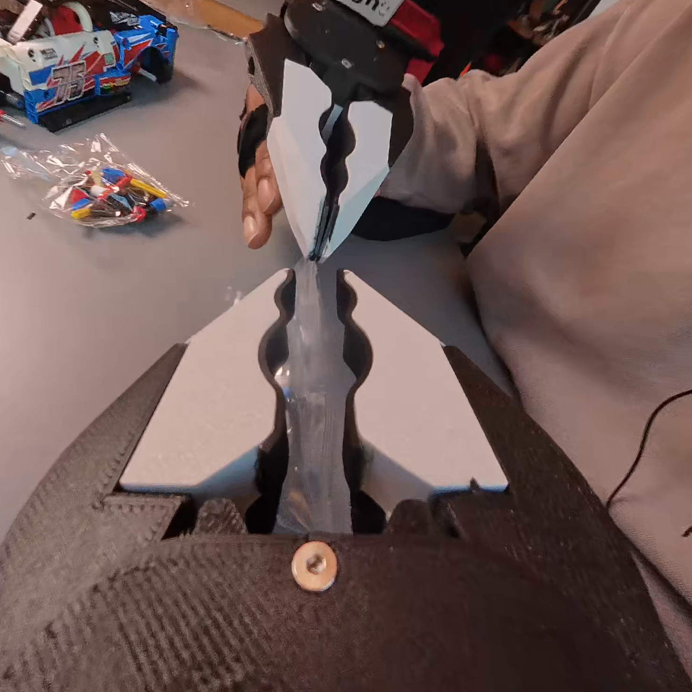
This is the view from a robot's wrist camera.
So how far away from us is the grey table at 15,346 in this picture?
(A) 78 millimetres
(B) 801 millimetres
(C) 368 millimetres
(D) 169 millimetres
(D) 169 millimetres
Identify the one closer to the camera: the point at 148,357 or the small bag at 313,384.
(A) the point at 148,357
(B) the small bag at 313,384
(A) the point at 148,357
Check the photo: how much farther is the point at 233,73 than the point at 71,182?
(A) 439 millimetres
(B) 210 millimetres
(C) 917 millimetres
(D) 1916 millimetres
(B) 210 millimetres
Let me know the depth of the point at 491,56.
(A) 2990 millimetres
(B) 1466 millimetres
(A) 2990 millimetres
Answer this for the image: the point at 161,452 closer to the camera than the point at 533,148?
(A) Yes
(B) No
(A) Yes
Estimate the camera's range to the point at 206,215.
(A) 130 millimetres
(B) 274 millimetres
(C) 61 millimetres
(B) 274 millimetres
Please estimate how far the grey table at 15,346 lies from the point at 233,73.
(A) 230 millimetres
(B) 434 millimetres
(B) 434 millimetres
